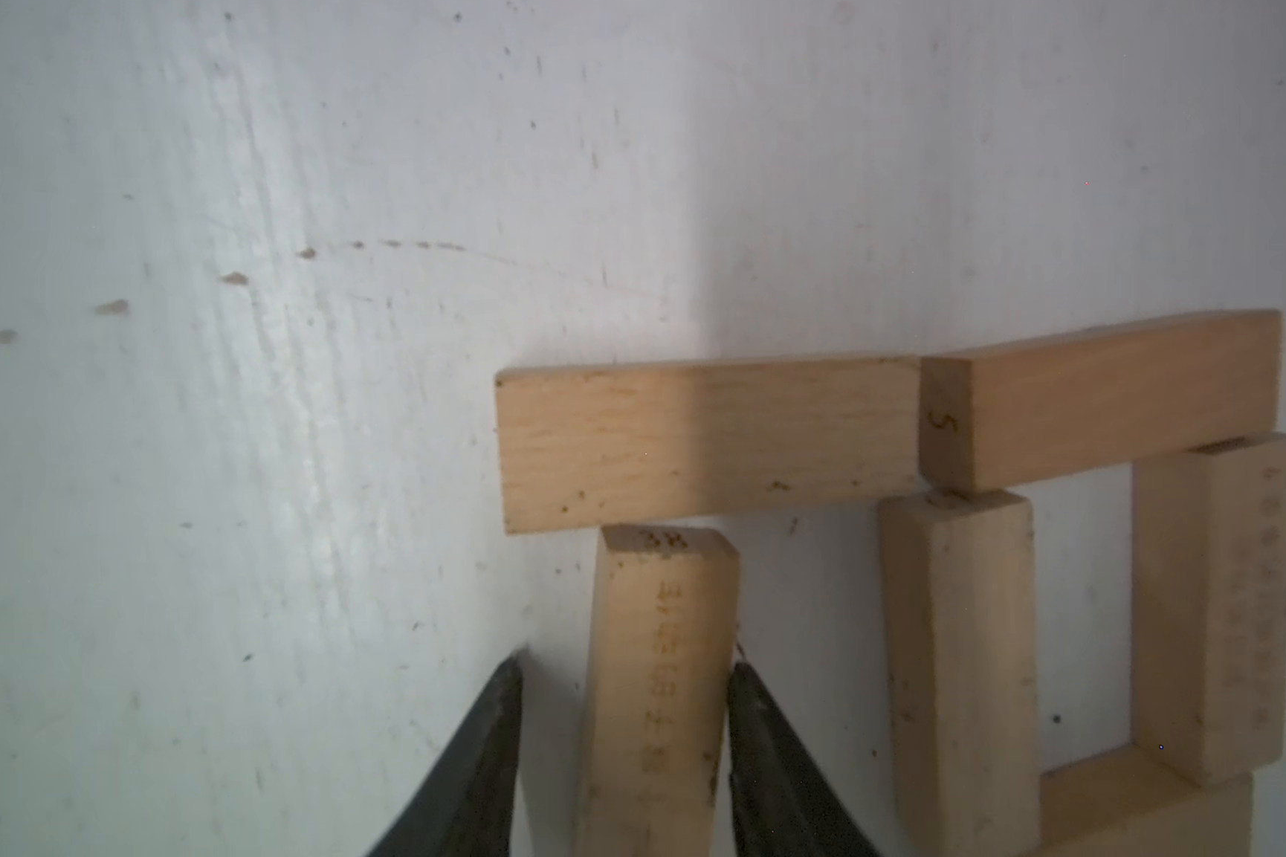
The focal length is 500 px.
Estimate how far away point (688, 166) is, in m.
0.09
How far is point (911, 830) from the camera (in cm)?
11.1
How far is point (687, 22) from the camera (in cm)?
9.0
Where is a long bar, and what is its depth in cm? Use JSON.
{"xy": [706, 444], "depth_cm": 8.6}
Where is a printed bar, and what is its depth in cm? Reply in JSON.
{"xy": [657, 583], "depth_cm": 8.5}
